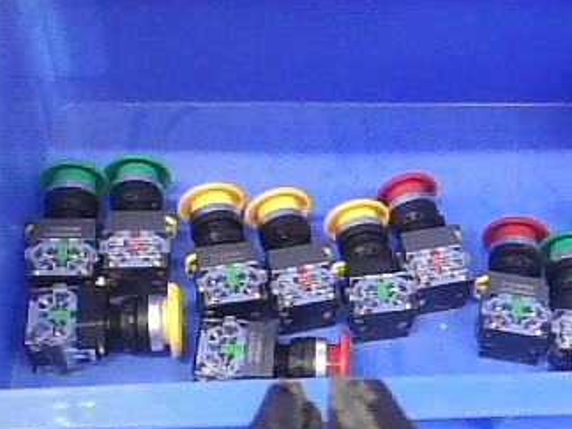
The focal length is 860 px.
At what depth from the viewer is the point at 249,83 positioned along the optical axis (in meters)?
0.566

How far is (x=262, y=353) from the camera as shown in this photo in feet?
1.384

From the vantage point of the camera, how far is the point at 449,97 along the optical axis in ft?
1.915

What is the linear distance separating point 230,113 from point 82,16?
4.33 inches

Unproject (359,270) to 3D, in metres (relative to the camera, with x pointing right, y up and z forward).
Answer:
(0.039, -0.030, 0.461)

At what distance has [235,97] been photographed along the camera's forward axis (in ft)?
1.885

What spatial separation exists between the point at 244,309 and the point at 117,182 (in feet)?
0.360

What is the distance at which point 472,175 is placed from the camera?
0.548 m

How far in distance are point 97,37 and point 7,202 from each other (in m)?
0.137

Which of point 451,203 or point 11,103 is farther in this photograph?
point 451,203

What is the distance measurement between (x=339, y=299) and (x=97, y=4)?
0.735 ft

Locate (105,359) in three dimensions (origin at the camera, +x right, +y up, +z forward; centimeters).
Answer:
(-9.2, -7.4, 44.3)

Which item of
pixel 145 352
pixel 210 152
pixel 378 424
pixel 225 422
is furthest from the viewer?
pixel 210 152

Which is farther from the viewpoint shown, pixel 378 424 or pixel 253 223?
pixel 253 223

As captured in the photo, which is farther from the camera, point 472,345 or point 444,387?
point 472,345

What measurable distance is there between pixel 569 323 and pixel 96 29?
0.321 m

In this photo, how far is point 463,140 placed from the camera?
1.865 feet

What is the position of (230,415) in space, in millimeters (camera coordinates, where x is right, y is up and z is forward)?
(-17, -61, 261)

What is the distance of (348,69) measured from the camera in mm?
561

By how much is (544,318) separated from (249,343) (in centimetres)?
15.4

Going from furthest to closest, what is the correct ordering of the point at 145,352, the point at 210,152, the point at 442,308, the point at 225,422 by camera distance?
the point at 210,152 → the point at 442,308 → the point at 145,352 → the point at 225,422

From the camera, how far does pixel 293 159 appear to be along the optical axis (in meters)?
0.550

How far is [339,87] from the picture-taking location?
1.877ft
